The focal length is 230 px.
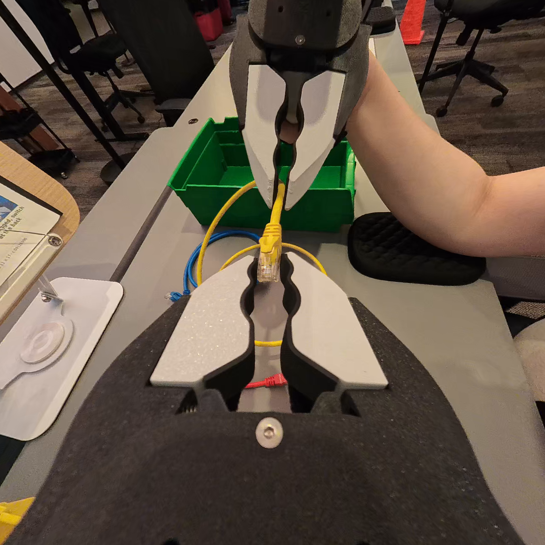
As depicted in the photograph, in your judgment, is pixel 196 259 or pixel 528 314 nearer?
pixel 196 259

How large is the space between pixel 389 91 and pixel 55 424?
554mm

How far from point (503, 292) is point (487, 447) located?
0.302 metres

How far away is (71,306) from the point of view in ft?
1.254

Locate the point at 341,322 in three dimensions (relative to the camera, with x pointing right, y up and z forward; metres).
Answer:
(0.025, -0.018, 0.083)

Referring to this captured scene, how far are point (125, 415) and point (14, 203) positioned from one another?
337 mm

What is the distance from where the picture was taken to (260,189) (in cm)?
16.8

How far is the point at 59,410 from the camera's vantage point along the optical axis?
0.975ft

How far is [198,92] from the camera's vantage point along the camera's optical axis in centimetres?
87.4

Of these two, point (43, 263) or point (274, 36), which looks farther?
point (43, 263)

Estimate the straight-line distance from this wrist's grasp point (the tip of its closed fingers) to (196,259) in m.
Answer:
0.297

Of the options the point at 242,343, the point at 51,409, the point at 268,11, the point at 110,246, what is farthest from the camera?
the point at 110,246

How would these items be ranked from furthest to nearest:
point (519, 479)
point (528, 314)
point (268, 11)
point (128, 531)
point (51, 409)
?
1. point (528, 314)
2. point (51, 409)
3. point (519, 479)
4. point (268, 11)
5. point (128, 531)

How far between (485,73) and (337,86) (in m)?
2.530

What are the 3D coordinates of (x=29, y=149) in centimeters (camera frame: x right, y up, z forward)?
(-215.3, 109.1, 202.7)

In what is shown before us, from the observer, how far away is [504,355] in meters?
0.270

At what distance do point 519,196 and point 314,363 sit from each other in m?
0.340

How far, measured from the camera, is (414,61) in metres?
2.235

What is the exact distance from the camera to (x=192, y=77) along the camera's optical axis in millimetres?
1181

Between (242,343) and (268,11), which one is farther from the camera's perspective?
(268,11)

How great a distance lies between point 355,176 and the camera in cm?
47.2

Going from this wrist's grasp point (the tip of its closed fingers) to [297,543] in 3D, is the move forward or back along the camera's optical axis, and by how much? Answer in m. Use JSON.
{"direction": "back", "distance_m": 0.107}

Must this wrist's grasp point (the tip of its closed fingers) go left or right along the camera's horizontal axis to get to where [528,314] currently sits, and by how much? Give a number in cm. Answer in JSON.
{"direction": "right", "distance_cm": 107.9}

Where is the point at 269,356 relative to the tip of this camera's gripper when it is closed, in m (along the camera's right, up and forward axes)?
(-0.003, -0.121, 0.159)

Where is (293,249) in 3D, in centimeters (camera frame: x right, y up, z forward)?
(3.5, 4.0, 39.2)

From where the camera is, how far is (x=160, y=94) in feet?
3.555

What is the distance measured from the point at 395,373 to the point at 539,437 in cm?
31.5
